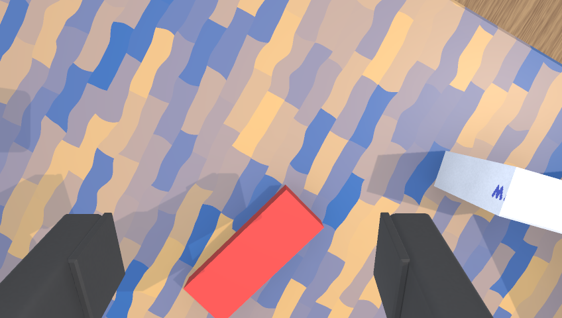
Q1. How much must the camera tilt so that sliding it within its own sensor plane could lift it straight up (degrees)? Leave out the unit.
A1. 83

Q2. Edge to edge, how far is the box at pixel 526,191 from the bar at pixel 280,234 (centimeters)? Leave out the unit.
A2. 5.8

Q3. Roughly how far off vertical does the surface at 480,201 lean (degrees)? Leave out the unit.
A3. 0

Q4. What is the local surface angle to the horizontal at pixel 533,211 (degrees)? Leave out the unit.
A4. 0

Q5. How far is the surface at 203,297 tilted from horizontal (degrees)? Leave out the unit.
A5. 0

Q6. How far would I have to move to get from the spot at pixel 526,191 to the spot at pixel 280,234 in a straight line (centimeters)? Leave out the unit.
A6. 10.0

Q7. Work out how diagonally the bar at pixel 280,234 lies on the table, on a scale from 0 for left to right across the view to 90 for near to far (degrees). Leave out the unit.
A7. 44

